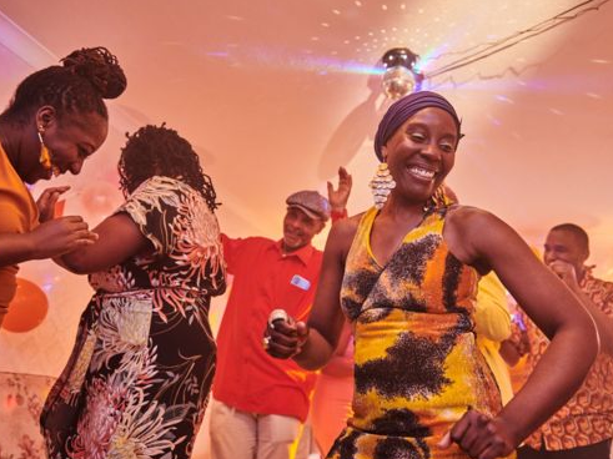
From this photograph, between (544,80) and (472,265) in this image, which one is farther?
(544,80)

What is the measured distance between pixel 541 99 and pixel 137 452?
3.66m

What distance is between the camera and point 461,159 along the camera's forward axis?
511 centimetres

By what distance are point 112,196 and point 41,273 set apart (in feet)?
3.03

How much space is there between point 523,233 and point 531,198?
3.90ft

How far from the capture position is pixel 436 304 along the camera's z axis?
3.44 feet

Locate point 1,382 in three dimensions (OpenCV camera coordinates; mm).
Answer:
(-1841, 925, 3478)

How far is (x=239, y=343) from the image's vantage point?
125 inches

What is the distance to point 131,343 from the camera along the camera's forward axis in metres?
1.54

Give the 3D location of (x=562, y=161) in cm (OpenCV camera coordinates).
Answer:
(233, -62, 501)

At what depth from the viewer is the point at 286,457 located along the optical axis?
9.55 ft

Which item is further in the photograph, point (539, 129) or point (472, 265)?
point (539, 129)

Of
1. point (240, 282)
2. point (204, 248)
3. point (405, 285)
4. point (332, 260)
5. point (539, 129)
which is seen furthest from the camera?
point (539, 129)

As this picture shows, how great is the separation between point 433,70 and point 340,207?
1560 millimetres

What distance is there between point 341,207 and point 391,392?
1.73 meters

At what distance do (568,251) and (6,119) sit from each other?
260cm

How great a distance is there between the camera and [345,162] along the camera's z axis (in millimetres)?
5383

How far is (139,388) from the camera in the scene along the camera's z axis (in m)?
1.49

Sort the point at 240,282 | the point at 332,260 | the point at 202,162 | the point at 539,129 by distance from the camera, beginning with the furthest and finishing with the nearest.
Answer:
the point at 202,162 > the point at 539,129 > the point at 240,282 > the point at 332,260

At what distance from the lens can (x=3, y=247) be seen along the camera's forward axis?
1307 mm

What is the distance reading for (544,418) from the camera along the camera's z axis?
35.9 inches

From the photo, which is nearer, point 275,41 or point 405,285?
point 405,285

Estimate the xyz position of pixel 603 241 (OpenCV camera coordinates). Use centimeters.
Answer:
(374, 15, 692)
